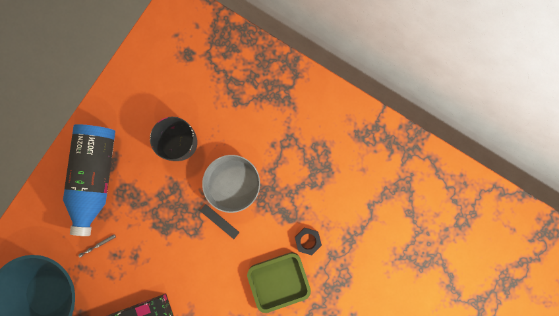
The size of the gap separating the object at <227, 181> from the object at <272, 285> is 8.9 cm.
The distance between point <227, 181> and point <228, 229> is 7.8 cm.
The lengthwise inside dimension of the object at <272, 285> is 7.8 cm.
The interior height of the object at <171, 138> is 5.0 cm.
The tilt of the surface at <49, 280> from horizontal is 0°.
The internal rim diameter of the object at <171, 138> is 6.5 cm.
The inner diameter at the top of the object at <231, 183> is 8.8 cm.
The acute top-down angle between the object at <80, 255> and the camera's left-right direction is 30°.
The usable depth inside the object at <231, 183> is 3.1 cm.
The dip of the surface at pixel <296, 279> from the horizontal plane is 0°.
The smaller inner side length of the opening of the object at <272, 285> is 6.4 cm.
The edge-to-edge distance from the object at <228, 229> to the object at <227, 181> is 1.1 cm.
